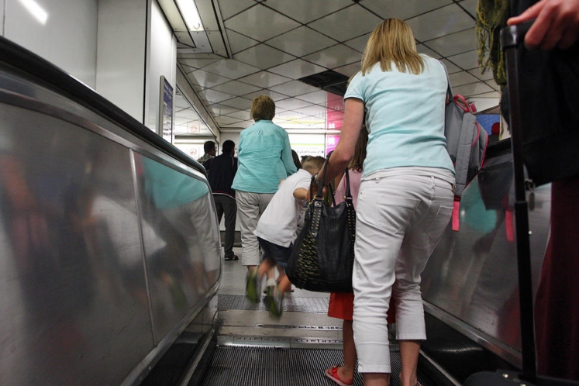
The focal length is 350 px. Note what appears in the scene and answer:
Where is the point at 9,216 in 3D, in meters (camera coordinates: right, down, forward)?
(-0.41, 0.03, 0.51)

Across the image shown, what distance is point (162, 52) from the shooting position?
13.9 ft

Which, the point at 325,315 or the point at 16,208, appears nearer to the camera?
the point at 16,208

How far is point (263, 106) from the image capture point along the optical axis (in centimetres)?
282

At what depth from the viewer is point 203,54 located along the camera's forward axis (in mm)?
5375

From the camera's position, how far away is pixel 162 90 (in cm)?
430

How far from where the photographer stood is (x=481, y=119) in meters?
2.38

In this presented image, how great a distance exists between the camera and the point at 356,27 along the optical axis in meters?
4.39

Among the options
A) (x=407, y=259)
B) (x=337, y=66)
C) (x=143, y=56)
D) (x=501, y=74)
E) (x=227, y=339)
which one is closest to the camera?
(x=501, y=74)

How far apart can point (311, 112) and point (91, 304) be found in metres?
8.12

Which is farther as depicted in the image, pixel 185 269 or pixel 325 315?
pixel 325 315

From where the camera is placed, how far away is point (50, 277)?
0.58 m

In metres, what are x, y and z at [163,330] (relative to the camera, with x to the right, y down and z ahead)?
(-0.38, 0.42, 1.07)

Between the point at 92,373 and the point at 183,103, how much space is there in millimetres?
7384

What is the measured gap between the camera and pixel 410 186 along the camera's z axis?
1.06 meters

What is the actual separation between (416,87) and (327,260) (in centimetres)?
64

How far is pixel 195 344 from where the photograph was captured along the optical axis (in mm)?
1466

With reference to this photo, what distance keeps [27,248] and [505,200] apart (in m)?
1.47

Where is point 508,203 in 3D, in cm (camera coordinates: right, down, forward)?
(82, 4, 134)

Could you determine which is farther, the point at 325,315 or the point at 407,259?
the point at 325,315

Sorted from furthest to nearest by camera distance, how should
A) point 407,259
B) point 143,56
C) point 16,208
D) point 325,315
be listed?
point 143,56
point 325,315
point 407,259
point 16,208

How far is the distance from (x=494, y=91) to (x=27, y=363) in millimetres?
7841

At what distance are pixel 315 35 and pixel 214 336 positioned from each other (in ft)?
13.2
